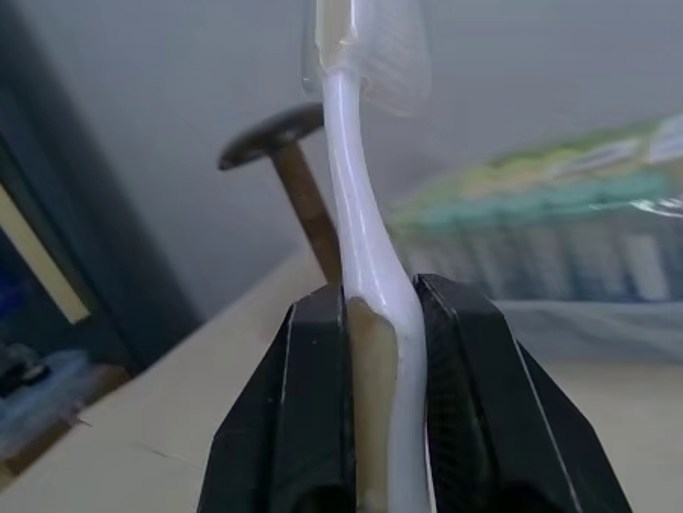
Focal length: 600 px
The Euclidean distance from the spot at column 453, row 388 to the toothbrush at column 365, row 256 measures 2.6 cm.
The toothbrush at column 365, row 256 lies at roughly 8.7 cm from the camera.
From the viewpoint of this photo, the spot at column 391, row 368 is 7.6 cm away.
